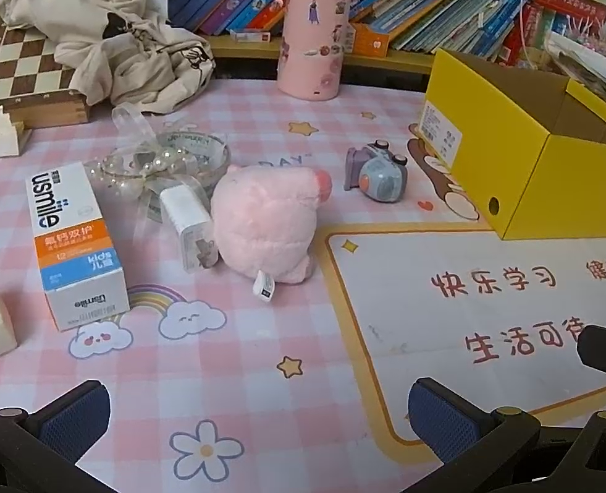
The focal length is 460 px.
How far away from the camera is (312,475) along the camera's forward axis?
230mm

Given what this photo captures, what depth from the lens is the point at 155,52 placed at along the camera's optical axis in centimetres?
52.7

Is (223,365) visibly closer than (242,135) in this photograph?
Yes

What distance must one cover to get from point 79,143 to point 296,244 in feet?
0.993

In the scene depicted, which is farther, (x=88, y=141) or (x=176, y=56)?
(x=176, y=56)

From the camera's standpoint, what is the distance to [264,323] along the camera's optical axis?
307 mm

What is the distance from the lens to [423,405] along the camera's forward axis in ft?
0.408

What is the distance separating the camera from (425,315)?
1.093 ft

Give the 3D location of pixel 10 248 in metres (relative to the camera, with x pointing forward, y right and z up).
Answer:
(0.323, -0.238, 0.001)

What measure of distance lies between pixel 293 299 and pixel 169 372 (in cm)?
10.4

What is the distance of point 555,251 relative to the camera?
42.4cm

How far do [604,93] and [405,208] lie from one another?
456 mm

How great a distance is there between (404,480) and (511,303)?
189 mm

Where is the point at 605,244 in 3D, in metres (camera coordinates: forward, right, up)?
(0.456, 0.354, 0.008)

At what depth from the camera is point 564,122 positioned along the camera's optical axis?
58.2cm

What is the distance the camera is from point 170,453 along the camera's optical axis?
22.6cm

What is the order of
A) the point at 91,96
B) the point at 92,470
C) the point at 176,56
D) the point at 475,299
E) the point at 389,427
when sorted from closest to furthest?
the point at 92,470 < the point at 389,427 < the point at 475,299 < the point at 91,96 < the point at 176,56

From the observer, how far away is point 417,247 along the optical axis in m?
0.393

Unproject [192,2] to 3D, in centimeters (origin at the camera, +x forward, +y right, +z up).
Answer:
(62.1, -16.0, 37.4)

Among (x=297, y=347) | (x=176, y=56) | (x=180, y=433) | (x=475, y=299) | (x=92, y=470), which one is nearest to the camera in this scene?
(x=92, y=470)

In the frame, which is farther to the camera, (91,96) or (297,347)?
(91,96)

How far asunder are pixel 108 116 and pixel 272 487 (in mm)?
458

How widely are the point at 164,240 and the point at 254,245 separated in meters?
0.098
